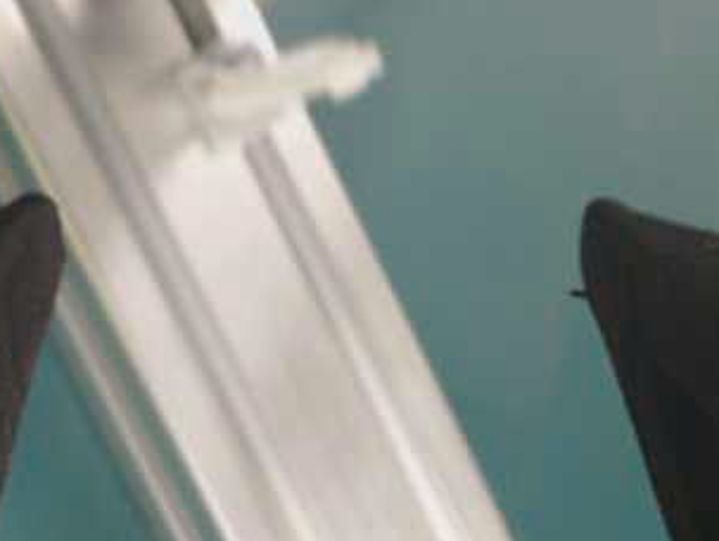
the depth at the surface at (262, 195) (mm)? Estimated at 295 mm.
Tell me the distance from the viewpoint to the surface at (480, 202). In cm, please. About 36.4 cm from the camera.
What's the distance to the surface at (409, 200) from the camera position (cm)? About 35.2 cm.
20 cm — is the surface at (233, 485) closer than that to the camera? nope
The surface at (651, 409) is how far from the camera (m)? The depth is 0.147 m.
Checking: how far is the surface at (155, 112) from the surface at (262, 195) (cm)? Best guess: 2.7 cm.
